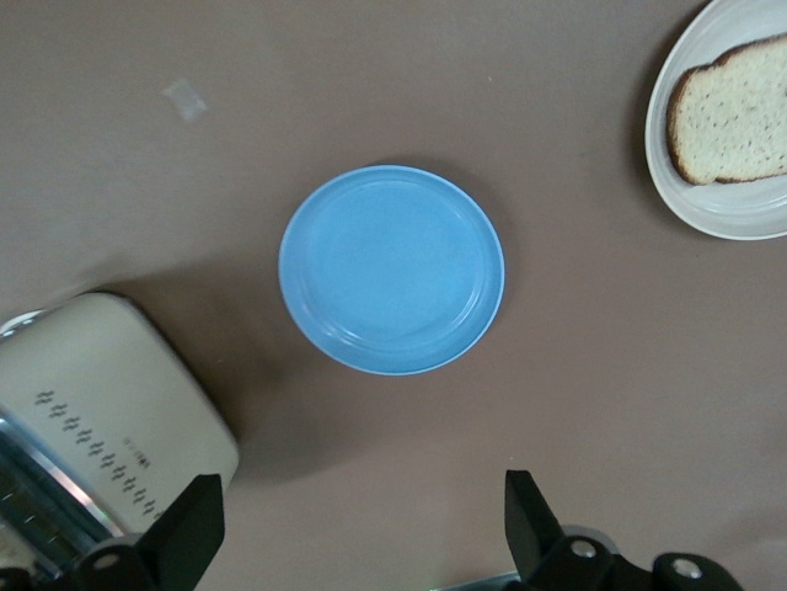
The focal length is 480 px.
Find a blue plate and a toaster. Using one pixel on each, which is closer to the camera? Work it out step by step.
Blue plate: at (391, 269), depth ≈ 43.5 cm
Toaster: at (98, 406), depth ≈ 37.9 cm
Compare the depths: 37.9 < 43.5
Closer: toaster
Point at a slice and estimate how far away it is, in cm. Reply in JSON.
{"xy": [735, 111], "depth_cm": 35.5}
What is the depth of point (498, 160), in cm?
40.0
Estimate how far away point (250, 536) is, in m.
0.609
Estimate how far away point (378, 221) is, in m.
0.417
